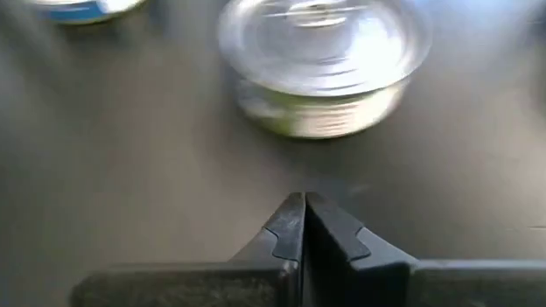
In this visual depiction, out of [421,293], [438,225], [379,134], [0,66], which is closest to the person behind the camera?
[421,293]

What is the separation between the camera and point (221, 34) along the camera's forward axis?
171 mm

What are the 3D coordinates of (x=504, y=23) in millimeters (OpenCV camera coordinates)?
(137, -77, 164)

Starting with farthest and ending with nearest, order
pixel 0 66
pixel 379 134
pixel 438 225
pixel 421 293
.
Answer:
pixel 0 66
pixel 379 134
pixel 438 225
pixel 421 293

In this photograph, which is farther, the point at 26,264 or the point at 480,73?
the point at 480,73

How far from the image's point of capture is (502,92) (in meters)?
0.138

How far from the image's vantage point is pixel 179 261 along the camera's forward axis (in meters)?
0.106

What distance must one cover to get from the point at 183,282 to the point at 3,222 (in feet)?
0.424

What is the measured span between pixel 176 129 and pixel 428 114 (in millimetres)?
120

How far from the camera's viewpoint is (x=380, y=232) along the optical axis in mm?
107

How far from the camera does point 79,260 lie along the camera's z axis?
0.108 m

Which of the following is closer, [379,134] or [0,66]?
[379,134]

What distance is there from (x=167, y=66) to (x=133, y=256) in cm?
10.2

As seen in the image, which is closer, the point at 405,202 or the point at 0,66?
the point at 405,202

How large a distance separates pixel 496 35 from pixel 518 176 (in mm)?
92

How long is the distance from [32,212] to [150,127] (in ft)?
0.191

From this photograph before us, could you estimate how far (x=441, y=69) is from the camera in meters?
0.148

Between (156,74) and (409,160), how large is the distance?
0.135 meters

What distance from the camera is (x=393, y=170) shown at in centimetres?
11.9

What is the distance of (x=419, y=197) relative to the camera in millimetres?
113

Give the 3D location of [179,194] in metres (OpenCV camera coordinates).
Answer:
(-0.039, 0.017, 0.119)

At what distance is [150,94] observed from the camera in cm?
15.0

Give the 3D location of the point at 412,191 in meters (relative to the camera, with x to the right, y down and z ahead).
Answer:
(0.057, 0.016, 0.114)
